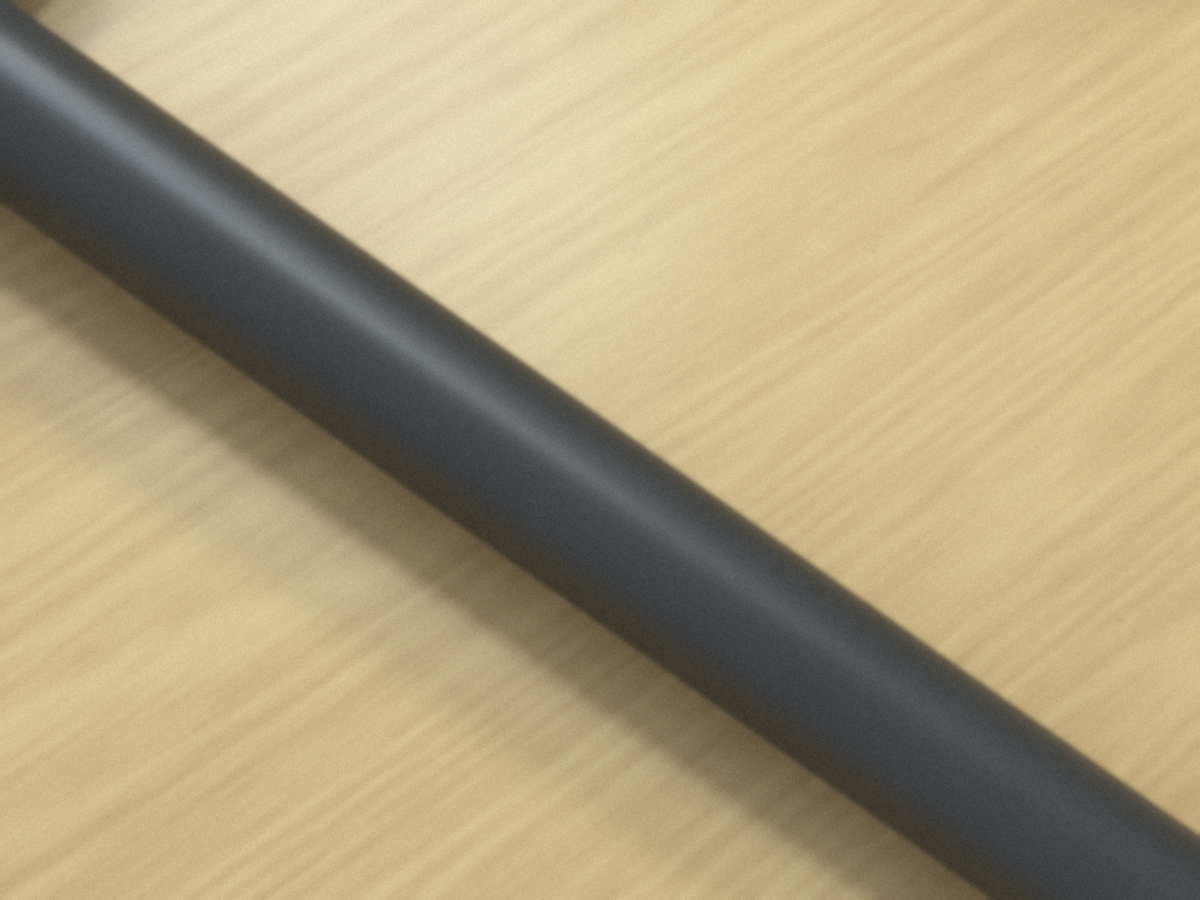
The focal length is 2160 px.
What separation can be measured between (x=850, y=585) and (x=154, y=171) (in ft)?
0.393

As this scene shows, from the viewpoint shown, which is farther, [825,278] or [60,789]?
[825,278]

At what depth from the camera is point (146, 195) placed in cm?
29.9

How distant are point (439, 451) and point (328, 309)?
25mm

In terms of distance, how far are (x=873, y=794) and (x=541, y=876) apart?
0.049 meters

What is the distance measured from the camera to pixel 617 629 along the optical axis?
12.01 inches

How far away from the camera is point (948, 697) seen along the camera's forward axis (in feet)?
0.985

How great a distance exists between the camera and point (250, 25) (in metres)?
0.337

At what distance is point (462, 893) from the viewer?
30.6 centimetres

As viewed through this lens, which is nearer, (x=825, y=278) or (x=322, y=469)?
(x=322, y=469)

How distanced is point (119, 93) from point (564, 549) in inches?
3.55

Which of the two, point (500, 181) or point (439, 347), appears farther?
point (500, 181)

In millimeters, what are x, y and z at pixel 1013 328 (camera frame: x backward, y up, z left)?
(-345, 19, -66)

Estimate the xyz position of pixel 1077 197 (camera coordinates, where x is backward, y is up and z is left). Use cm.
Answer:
(-35.4, 4.1, -7.8)

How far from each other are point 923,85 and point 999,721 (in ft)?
0.365

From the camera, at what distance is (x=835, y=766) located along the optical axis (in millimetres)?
301

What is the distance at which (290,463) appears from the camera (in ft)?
1.045

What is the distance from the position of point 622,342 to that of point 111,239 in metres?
0.079

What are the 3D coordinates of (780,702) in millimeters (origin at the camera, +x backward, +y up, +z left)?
(-299, -35, -25)

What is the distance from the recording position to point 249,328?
301 millimetres

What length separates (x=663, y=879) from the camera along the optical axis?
0.311m
